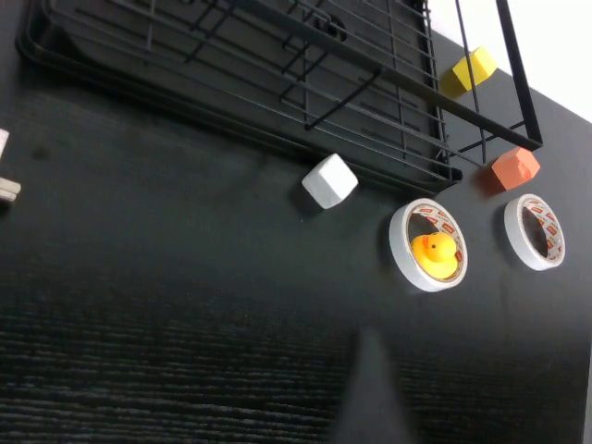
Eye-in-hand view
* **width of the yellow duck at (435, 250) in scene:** 3.9cm.
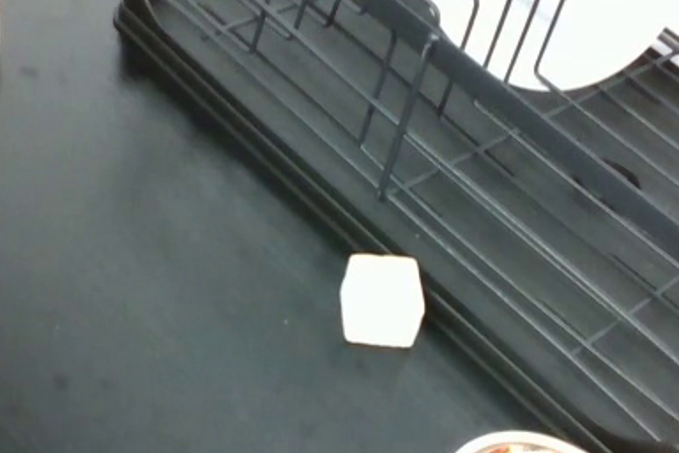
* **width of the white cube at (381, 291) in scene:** 4.0cm.
